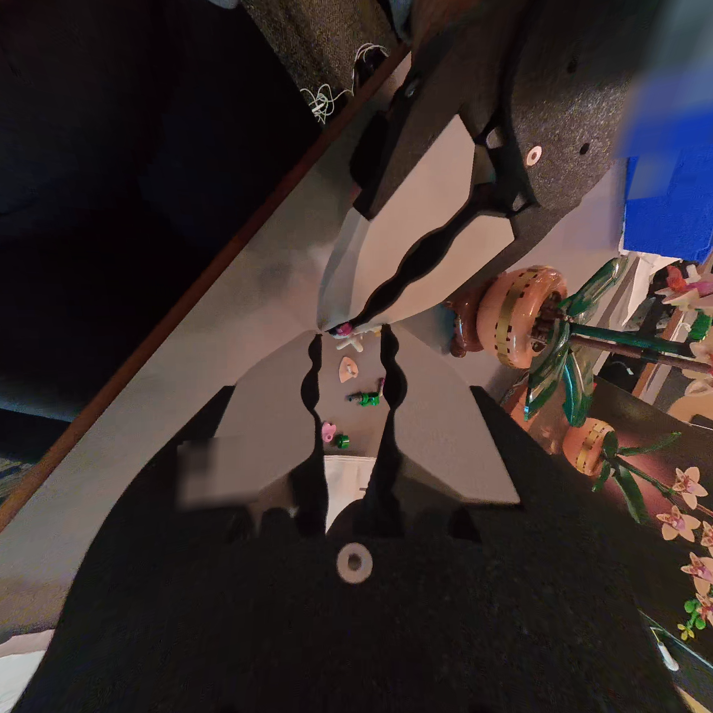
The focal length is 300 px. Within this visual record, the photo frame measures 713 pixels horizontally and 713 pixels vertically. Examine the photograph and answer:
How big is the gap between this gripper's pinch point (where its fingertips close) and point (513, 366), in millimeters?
160

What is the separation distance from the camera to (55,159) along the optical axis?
158mm

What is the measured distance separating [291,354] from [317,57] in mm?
1030

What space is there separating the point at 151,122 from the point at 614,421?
1.618 ft

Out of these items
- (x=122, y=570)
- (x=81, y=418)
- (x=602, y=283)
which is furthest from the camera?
(x=602, y=283)

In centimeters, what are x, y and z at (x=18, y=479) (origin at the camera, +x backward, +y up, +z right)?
(-48.7, -20.1, -55.1)

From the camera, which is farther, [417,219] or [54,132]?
[54,132]

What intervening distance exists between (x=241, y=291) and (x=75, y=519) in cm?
13.4

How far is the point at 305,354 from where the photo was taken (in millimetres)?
106

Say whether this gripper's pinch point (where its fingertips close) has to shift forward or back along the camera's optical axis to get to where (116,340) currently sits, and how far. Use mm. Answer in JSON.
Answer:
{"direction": "forward", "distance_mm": 88}

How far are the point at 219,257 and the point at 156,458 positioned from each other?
117mm

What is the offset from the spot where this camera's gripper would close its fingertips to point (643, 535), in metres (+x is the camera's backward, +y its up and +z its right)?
(-0.147, -0.184, 0.279)

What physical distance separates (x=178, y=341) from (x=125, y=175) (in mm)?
147

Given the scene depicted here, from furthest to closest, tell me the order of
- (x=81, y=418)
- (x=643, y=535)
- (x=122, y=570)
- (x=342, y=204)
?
(x=643, y=535) > (x=342, y=204) > (x=81, y=418) > (x=122, y=570)

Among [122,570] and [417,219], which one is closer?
[122,570]

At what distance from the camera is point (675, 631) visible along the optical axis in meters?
0.265

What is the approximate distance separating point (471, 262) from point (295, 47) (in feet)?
3.169

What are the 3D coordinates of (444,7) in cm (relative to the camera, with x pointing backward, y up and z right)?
(-10.5, 12.2, 3.1)

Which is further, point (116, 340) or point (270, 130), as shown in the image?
point (270, 130)

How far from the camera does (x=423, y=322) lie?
25.6 cm

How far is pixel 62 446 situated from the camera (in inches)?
5.41

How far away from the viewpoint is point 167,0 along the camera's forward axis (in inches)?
7.20

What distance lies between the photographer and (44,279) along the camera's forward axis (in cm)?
19.2

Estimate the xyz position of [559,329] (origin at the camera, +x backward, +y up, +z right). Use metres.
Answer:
(-0.197, 0.017, 0.133)

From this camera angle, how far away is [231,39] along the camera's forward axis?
0.720ft

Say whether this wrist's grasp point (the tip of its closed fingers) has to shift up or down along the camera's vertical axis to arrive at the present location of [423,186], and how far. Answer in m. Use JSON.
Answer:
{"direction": "up", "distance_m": 0.048}

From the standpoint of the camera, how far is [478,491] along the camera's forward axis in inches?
2.52
